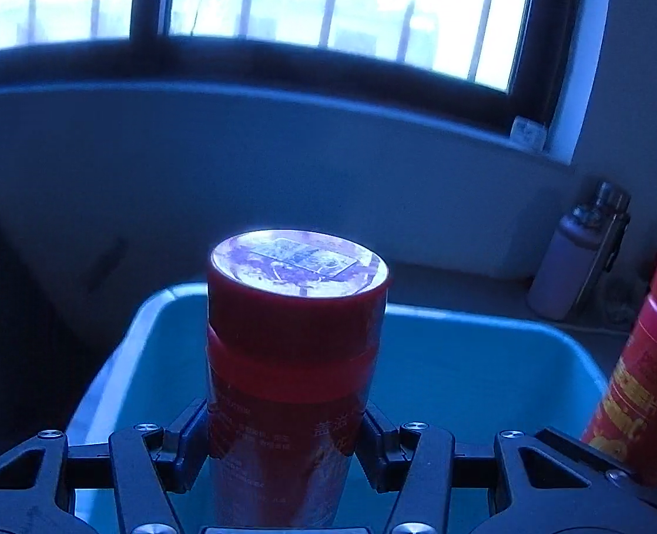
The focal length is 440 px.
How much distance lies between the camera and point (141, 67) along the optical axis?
711mm

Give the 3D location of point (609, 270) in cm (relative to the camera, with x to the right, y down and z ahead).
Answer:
(53.7, -0.2, 71.4)

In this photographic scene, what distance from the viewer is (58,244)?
729mm

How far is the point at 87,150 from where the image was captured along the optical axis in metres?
0.653

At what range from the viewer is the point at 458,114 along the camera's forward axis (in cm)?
78.9

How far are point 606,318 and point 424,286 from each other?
15.64 inches

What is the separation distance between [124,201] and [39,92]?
25.9 cm

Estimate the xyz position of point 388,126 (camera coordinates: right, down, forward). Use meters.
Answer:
(0.099, -0.225, 0.677)

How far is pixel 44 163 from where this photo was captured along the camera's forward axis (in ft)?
2.140

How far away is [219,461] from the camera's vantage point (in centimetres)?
10.7

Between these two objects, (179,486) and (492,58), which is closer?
(179,486)

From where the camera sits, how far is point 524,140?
701 millimetres

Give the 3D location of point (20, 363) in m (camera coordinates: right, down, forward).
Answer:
(-0.564, 0.171, 0.653)

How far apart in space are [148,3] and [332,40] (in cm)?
35.1

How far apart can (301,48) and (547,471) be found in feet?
2.614

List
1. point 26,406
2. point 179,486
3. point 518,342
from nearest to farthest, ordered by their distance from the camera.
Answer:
1. point 179,486
2. point 518,342
3. point 26,406

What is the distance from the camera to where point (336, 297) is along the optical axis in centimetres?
8.6

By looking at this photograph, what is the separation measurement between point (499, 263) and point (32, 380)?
2.974 ft

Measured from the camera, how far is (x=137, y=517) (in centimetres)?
5.9

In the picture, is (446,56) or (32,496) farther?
(446,56)

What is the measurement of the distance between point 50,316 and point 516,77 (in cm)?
105.6

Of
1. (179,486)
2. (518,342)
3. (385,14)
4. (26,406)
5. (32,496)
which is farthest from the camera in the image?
(385,14)

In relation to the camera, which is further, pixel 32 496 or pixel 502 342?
pixel 502 342
